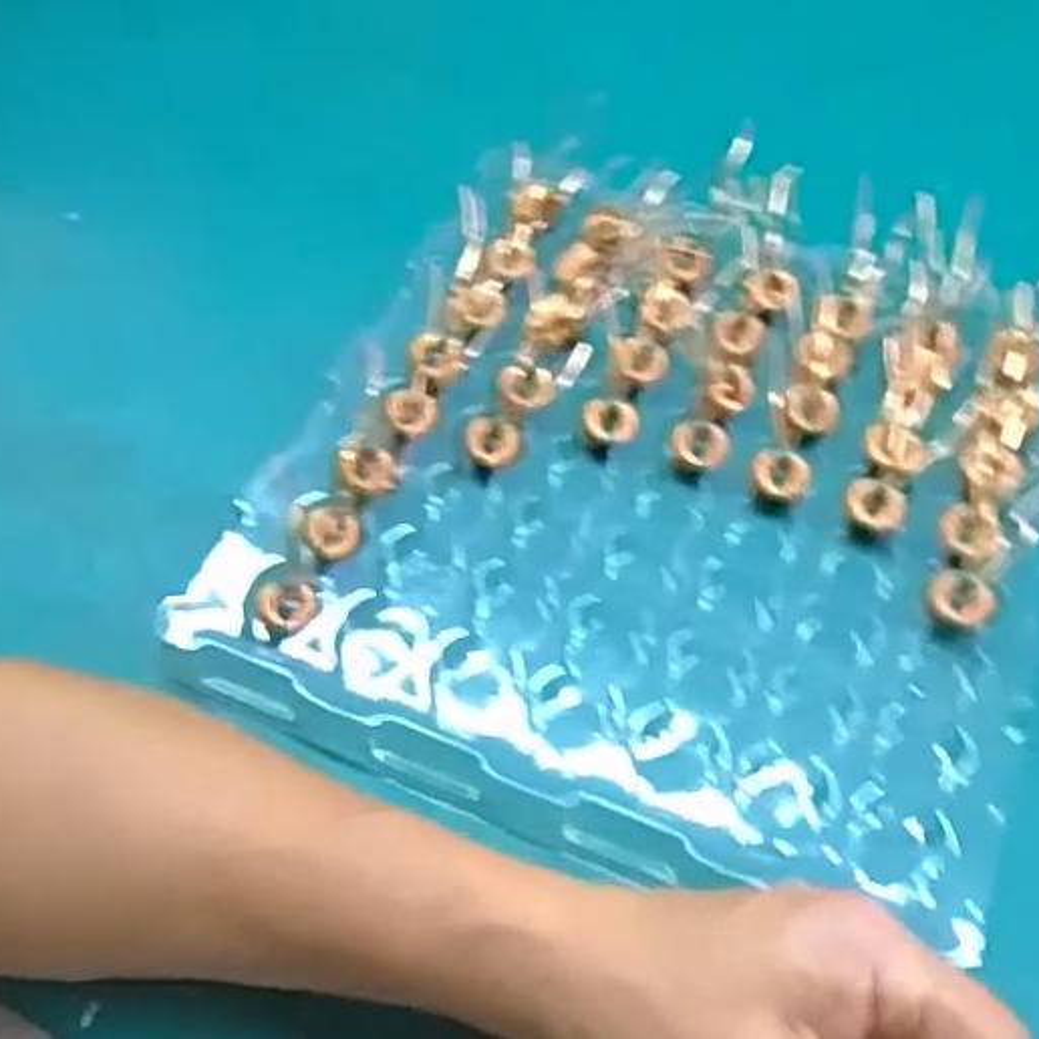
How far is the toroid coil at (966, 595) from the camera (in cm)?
40.8
